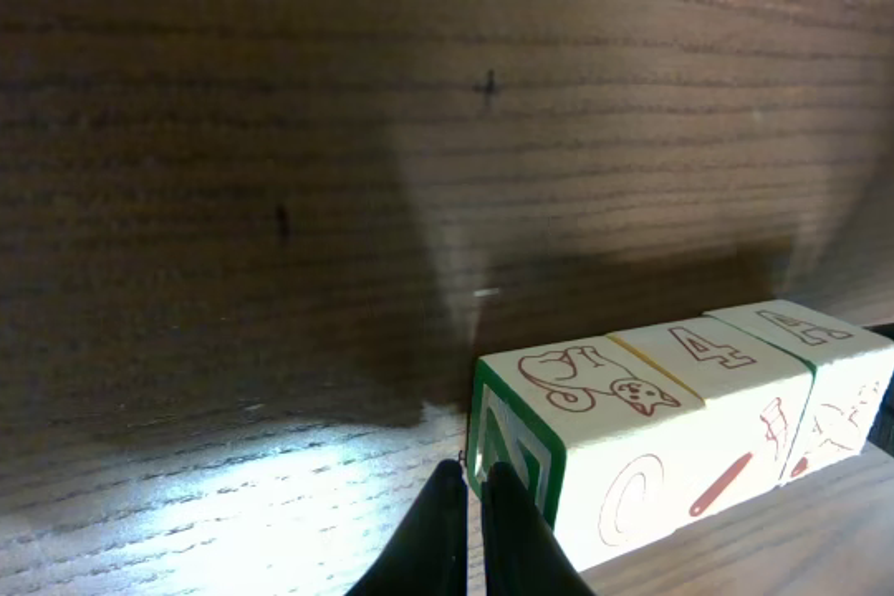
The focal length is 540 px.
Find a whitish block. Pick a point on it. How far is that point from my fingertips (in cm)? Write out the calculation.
Where the fingertips would meet: pixel (470, 489), depth ≈ 9.5 cm
Whitish block: pixel (848, 355), depth ≈ 11.0 cm
Forward = object depth - fingertip depth = 11.0 - 9.5 = 1.5 cm
Right of the fingertips ≈ 7.8 cm
Down from the fingertips ≈ -2.2 cm
Distance = sqrt(forward^2 + right^2 + down^2) = sqrt(1.5^2 + 7.8^2 + (-2.2)^2) = 8.2 cm
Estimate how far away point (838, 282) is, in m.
0.152
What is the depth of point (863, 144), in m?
0.135
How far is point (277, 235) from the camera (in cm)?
8.0
